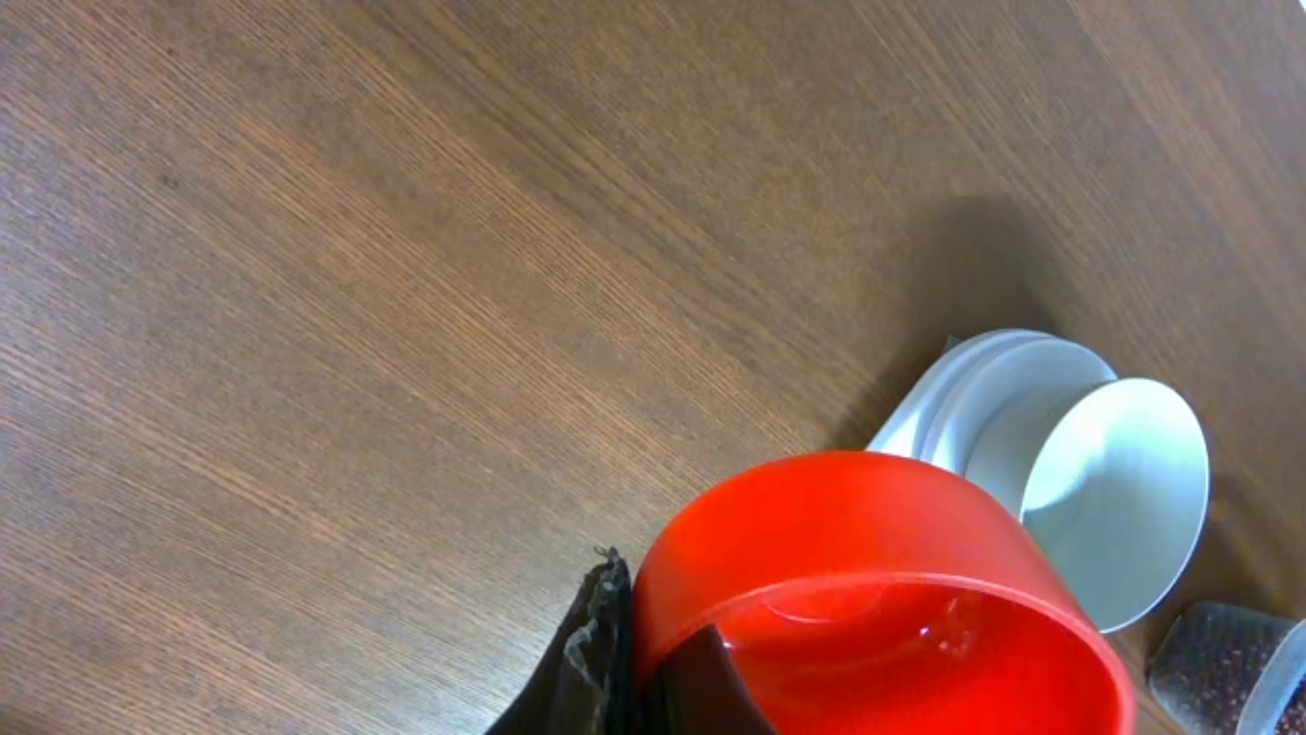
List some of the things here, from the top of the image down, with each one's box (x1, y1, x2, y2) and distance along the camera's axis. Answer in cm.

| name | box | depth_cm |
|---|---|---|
| white cup | [916, 337, 1116, 474] | 32.9 |
| white cup | [965, 378, 1208, 633] | 34.6 |
| black speckled cup | [1149, 602, 1306, 735] | 42.0 |

